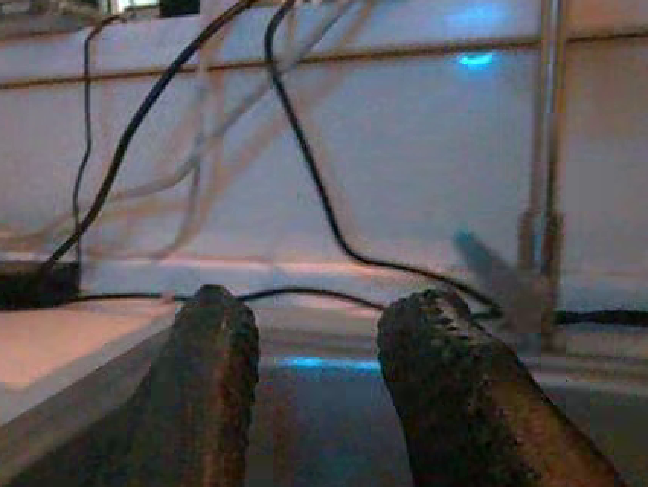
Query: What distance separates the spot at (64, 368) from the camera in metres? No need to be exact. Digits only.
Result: 0.39
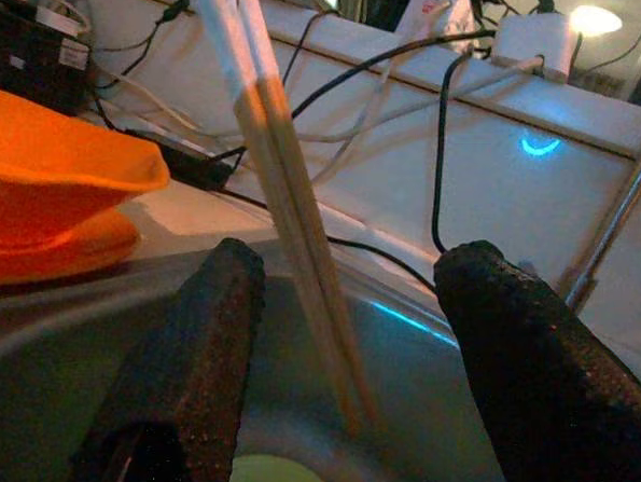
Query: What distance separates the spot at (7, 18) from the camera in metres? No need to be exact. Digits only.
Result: 0.54
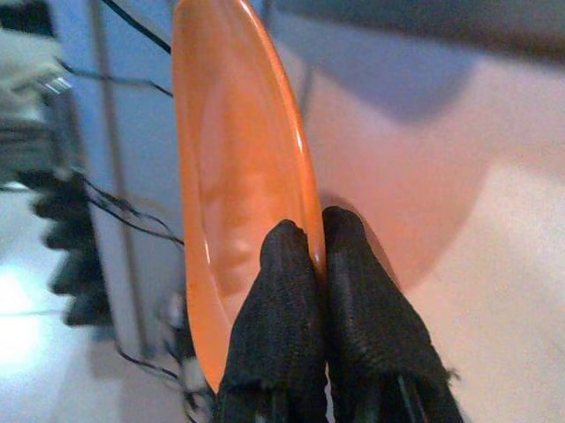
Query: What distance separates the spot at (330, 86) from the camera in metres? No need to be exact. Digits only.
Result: 0.22
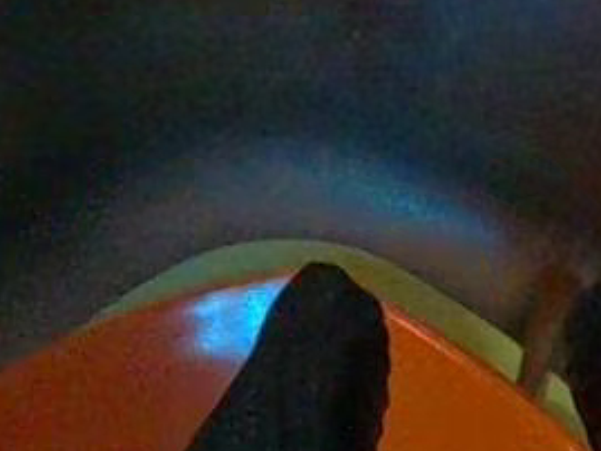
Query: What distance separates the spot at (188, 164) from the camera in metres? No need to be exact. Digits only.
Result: 0.33
